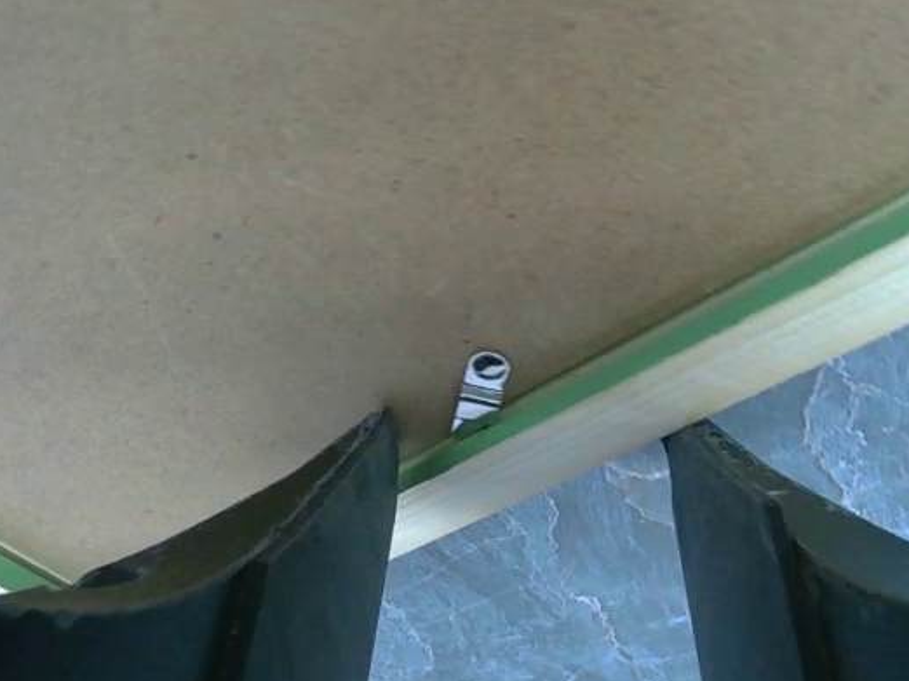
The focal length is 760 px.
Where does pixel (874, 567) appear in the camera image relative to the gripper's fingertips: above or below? below
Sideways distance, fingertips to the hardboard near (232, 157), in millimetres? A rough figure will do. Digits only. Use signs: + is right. -48
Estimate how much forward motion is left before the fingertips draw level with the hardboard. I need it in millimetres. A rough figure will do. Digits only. 17
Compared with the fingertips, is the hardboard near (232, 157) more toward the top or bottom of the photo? top
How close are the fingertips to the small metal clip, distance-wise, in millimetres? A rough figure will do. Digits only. 15
